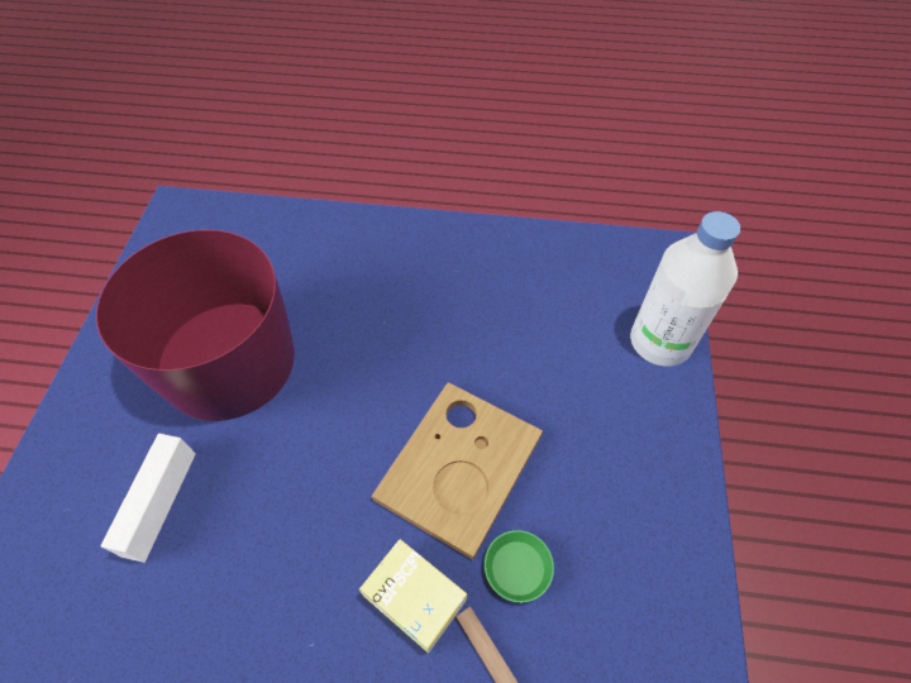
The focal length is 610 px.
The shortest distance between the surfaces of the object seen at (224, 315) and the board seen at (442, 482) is 14.0 cm.
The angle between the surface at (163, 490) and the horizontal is 89 deg.
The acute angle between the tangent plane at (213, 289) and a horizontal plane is 84 deg.
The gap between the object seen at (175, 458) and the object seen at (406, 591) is 18.9 cm.
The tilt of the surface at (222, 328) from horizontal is 0 deg.
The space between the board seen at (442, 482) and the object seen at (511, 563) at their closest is 0.8 cm.
